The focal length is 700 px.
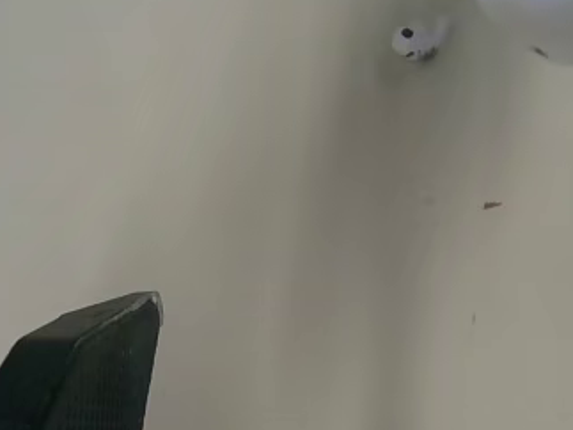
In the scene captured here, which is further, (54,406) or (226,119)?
(226,119)

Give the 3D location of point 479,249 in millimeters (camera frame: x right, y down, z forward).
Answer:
(63, 11, 223)

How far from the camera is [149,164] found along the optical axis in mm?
236

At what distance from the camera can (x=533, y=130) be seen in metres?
0.245

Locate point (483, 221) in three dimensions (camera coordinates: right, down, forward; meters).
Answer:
(0.065, 0.002, 0.228)

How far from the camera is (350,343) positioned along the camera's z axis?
0.683 ft

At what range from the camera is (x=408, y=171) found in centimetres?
23.8

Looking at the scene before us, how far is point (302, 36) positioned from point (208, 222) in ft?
0.276

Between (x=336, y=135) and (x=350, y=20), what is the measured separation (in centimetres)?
5.2

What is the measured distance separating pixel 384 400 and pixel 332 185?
0.242 ft

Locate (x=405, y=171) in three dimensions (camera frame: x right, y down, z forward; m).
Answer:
(0.041, -0.015, 0.238)

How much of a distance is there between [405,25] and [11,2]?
15.6cm

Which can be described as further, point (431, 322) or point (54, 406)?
point (431, 322)

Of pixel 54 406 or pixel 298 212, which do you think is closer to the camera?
pixel 54 406

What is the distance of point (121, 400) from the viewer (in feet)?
0.278

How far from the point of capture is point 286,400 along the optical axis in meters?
0.198

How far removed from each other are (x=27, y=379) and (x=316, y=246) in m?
0.156

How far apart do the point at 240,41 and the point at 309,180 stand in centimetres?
6.3

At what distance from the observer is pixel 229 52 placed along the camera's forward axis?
0.853 ft

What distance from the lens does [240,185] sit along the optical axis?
23.2 centimetres

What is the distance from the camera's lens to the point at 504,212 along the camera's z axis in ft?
0.754
